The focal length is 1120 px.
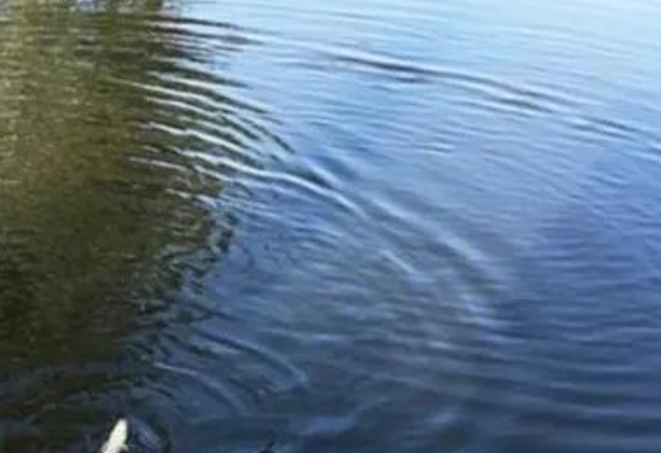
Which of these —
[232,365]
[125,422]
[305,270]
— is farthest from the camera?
[305,270]

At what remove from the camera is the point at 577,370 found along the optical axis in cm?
1079

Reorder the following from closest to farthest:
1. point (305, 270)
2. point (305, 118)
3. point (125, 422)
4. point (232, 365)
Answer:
point (125, 422), point (232, 365), point (305, 270), point (305, 118)

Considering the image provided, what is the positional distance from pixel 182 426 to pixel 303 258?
367 cm

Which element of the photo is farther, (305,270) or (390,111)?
(390,111)

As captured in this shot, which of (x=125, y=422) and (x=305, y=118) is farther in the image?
(x=305, y=118)

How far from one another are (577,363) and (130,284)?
180 inches

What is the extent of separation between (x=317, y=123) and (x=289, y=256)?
4617 mm

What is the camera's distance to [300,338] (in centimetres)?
1091

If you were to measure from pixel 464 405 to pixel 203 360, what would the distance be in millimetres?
2424

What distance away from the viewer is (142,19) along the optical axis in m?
21.4

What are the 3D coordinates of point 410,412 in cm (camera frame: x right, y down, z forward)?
(71, 164, 986)

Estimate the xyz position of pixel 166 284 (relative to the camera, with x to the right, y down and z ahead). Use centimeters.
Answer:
(-172, 61, 1173)

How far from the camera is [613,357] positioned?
1111cm

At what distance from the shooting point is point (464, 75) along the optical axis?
1945cm

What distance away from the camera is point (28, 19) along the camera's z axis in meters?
20.8

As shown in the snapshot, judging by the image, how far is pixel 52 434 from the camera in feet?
29.5

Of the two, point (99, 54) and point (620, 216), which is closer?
point (620, 216)

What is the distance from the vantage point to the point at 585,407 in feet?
33.6

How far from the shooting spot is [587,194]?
15019mm

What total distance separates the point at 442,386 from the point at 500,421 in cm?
66

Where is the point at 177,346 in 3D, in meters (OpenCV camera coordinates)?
(-1.45, 1.14, 10.54)

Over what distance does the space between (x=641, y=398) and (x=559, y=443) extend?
4.10ft
